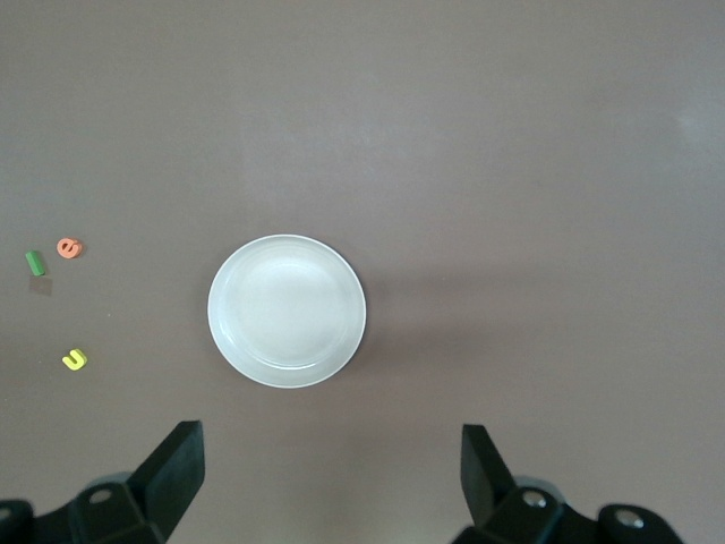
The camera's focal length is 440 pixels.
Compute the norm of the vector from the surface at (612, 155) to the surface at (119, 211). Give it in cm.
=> 62.6
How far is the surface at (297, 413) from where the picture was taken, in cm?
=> 59.7
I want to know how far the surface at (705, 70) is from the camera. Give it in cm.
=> 52.6
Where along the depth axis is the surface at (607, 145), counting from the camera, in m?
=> 0.541
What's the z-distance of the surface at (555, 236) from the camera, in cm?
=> 55.9
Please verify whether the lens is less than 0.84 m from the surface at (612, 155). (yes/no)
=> Yes
